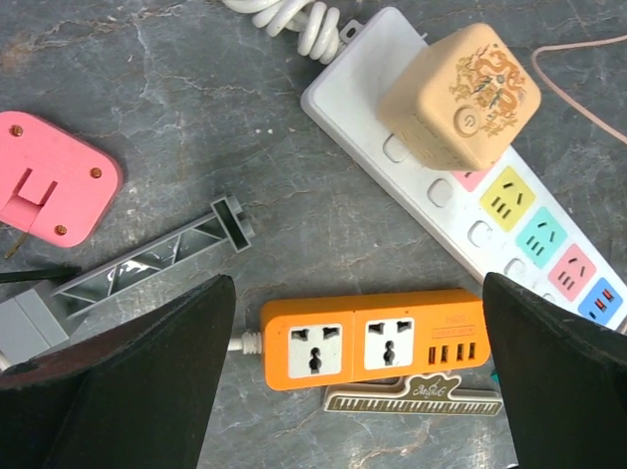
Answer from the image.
If the image were wrongly displayed as its mirror image, which way would one look from the orange power strip to find the pink socket block at (40, 180), right or left?
right
When passing the pink socket block at (40, 180) over to the tan plug cube at (460, 105), does the object travel rightward in the photo?
yes
To avoid crossing, the arm entering from the image's left edge should take which object, the tan plug cube at (460, 105) or the orange power strip?
the orange power strip
